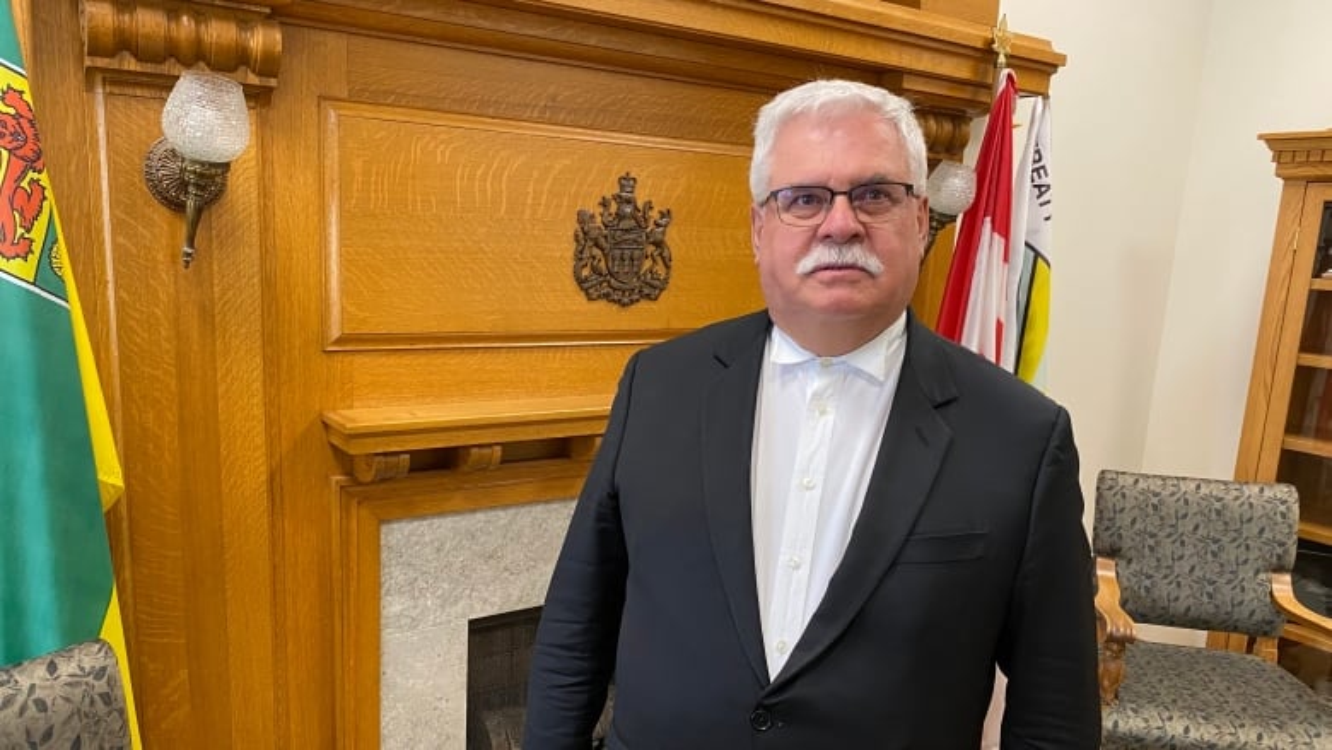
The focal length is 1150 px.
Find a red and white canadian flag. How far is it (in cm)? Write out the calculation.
Position in the image: (984, 240)
Edges: (970, 349), (1008, 69)
Apparent size = √((1008 − 970)² + (349 − 69)²) = 283 px
True size ≈ 44.4 cm
Depth = focal length × true size / apparent size = 1150 × 44.4 / 283 = 180.4 cm
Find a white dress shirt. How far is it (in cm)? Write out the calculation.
Position in the image: (813, 470)
Edges: (769, 672), (902, 316)
Apparent size = √((902 − 769)² + (672 − 316)²) = 380 px
True size ≈ 33.3 cm
Depth = focal length × true size / apparent size = 1150 × 33.3 / 380 = 100.8 cm
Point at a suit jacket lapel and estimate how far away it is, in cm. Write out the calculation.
Position in the image: (885, 494)
Edges: (776, 685), (940, 347)
Apparent size = √((940 − 776)² + (685 − 347)²) = 376 px
True size ≈ 31.6 cm
Depth = focal length × true size / apparent size = 1150 × 31.6 / 376 = 96.6 cm
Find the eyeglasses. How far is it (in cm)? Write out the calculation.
Position in the image: (822, 200)
Edges: (760, 204), (914, 195)
Apparent size = √((914 − 760)² + (204 − 195)²) = 154 px
True size ≈ 12.9 cm
Depth = focal length × true size / apparent size = 1150 × 12.9 / 154 = 96.3 cm
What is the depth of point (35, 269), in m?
1.11
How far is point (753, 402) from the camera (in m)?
1.03
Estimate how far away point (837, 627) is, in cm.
94.8
